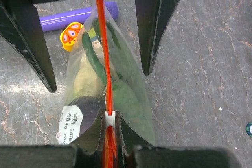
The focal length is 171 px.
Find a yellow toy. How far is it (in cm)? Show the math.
Position in the image: (71, 36)
Edge pixels: (63, 47), (75, 22)
Span in pixels = sqrt((75 - 63)**2 + (47 - 22)**2) = 28 px
Real span ~ 6.4 cm
Depth = focal length * real span / span in pixels = 171 * 6.4 / 28 = 39.1 cm
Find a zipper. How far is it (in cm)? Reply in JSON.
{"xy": [106, 58], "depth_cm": 14.8}
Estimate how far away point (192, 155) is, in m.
0.03
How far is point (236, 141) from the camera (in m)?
0.41
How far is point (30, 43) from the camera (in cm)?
11.7
